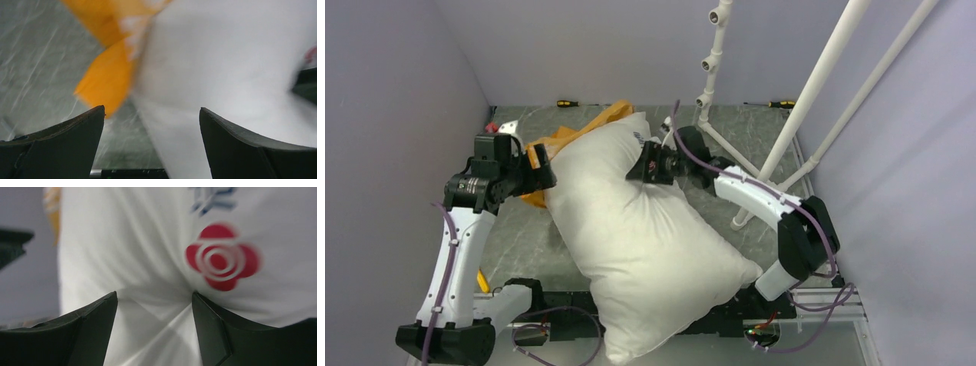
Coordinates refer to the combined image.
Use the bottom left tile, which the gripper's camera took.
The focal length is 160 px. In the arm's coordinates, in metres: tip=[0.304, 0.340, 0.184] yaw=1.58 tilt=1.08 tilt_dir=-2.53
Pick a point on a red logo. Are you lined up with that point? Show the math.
Red logo: pixel (222, 257)
Spot straight below the gripper: (156, 296)
Offset right in the picture ≈ 0.056 m
Offset up in the picture ≈ 0.034 m
Picture right, in the arm's axes = (cos(yaw), sin(yaw)) = (cos(1.58), sin(1.58)) = (-0.009, 1.000)
Picture up, in the arm's axes = (-sin(yaw), cos(yaw)) = (-1.000, -0.009)
Move = offset right · picture right + offset up · picture up = 0.056 · (-0.009, 1.000) + 0.034 · (-1.000, -0.009) = (-0.035, 0.056) m
New position = tip + move = (0.304, 0.340) + (-0.035, 0.056) = (0.269, 0.396) m
Distance to move = √((-0.035)² + 0.056²) = 0.066 m
Lined up (within 0.02 m)? 0.066 ≥ 0.02, so no
